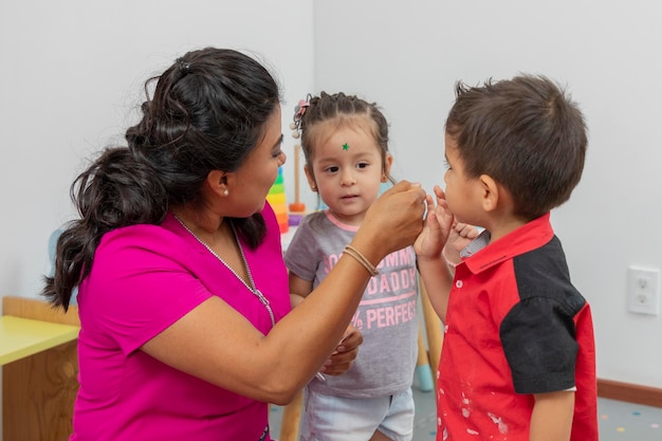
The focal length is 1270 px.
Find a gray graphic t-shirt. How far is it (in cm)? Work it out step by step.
Position in the image: (371, 314)
Edge pixels: (323, 213), (401, 390)
Span in the image = sqrt((401 - 323)^2 + (390 - 213)^2) = 193 px
True span ≈ 28.0 cm
Depth = focal length * true span / span in the image = 1270 * 28.0 / 193 = 184.2 cm
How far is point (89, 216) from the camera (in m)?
1.50
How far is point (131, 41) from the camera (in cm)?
230.3
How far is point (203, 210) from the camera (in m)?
1.57
